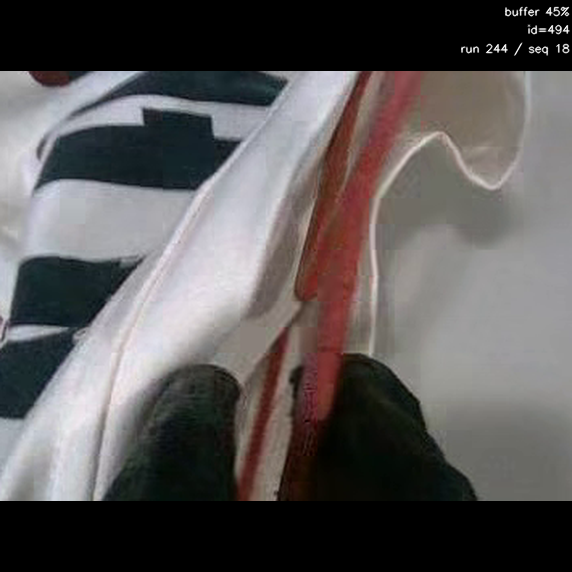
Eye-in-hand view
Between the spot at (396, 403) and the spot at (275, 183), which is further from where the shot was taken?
the spot at (275, 183)
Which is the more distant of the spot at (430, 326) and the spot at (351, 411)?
the spot at (430, 326)
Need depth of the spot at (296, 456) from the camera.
~8.0 cm
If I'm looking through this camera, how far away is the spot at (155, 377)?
~9.1 cm
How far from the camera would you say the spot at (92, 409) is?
~8.9 cm
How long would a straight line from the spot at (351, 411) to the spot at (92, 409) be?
~3.7 cm
